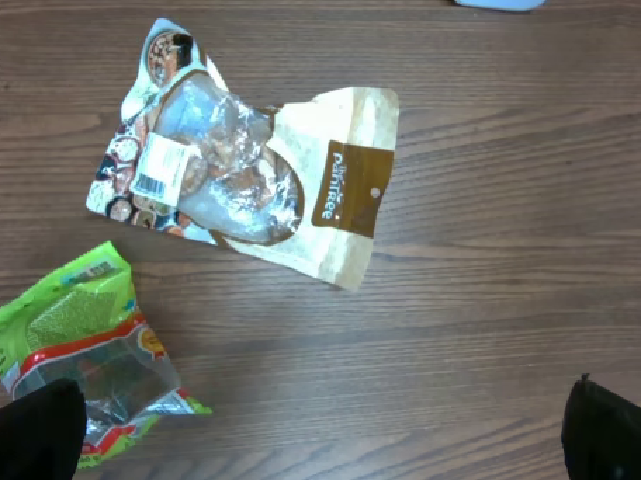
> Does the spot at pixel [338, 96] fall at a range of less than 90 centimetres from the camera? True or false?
true
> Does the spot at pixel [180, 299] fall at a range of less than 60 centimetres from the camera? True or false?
true
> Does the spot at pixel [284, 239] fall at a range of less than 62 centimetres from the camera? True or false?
true
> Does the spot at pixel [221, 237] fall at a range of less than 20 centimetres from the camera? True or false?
false
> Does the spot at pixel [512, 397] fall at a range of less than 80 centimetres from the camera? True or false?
true
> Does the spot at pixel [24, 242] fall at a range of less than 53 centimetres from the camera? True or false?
true
